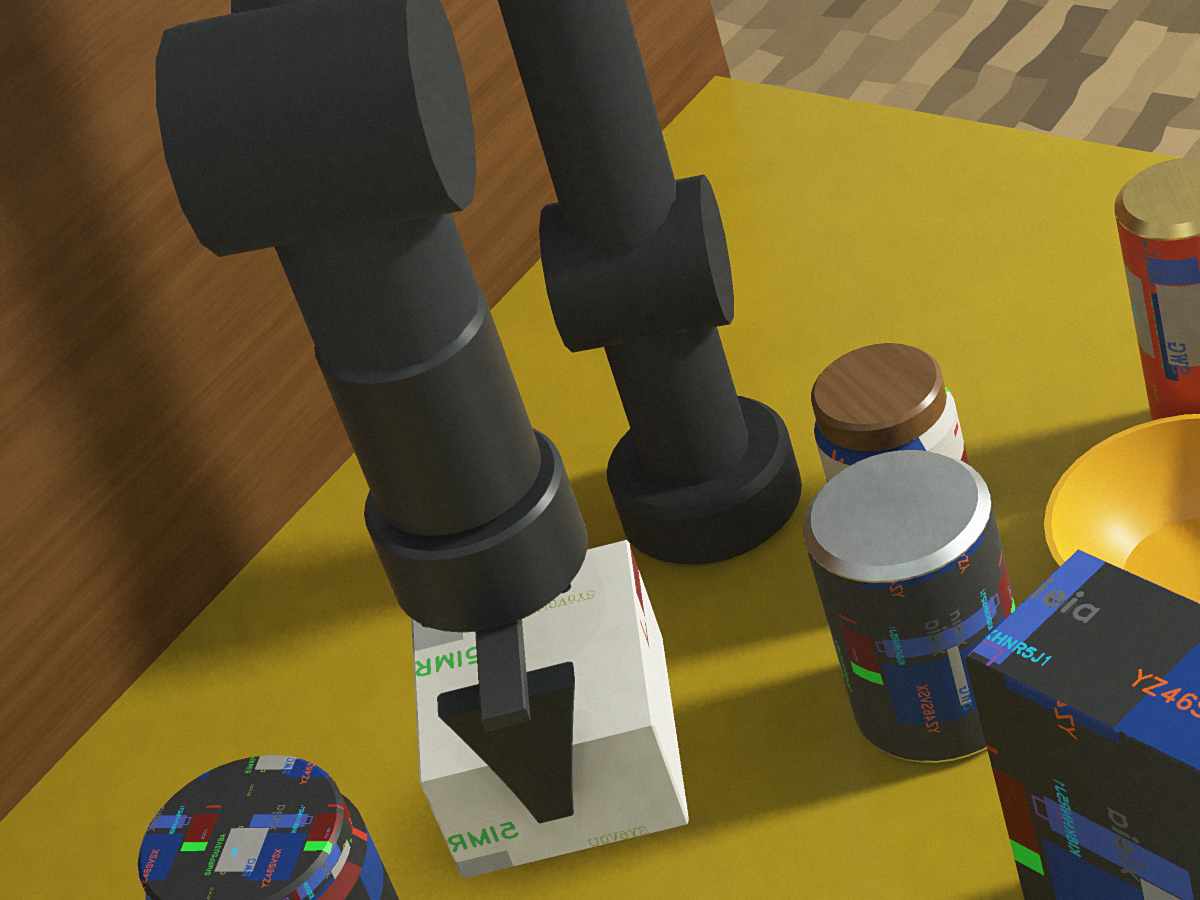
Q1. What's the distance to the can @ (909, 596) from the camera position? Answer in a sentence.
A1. The depth is 1.113 metres.

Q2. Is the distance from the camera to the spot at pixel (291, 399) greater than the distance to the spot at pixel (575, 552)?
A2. yes

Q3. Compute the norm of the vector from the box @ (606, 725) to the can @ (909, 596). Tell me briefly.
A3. Looks like 0.256 metres.

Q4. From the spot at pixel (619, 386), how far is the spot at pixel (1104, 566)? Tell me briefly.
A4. 0.320 metres

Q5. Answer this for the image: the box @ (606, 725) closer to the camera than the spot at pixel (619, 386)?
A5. yes

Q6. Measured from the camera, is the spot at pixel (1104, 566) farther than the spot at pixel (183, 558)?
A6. no

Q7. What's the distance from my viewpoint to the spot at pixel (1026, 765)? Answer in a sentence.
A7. The spot at pixel (1026, 765) sits about 1.008 metres away.

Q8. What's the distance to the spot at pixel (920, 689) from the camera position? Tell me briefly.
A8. Estimated at 1.145 metres.

